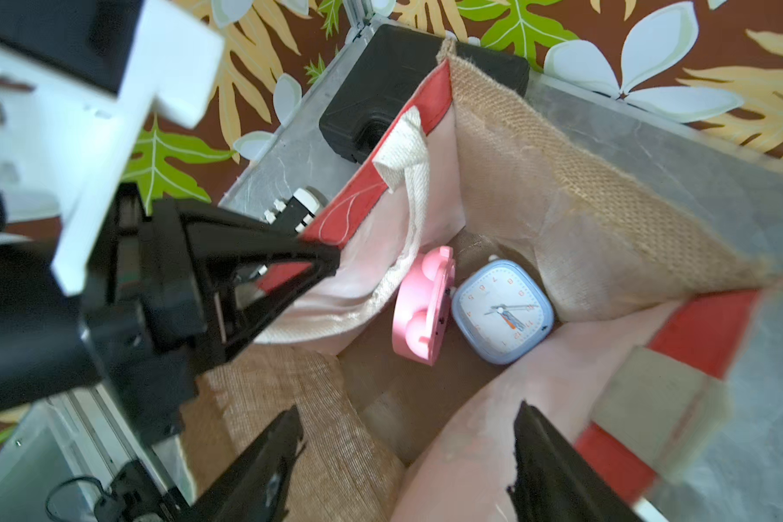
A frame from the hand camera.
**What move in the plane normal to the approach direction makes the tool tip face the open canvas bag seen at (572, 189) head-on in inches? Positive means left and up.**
(-4, +2)

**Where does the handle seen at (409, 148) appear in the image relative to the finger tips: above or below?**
above

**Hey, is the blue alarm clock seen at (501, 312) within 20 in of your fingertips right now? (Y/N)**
Y

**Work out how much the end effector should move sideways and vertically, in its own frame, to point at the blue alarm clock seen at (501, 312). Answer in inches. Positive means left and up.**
(-4, -4)

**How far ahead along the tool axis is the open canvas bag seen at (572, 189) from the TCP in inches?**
4

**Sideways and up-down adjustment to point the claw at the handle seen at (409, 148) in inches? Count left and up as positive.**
(+0, +3)

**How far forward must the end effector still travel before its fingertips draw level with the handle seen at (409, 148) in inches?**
4

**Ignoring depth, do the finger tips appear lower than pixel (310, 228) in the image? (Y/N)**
Y

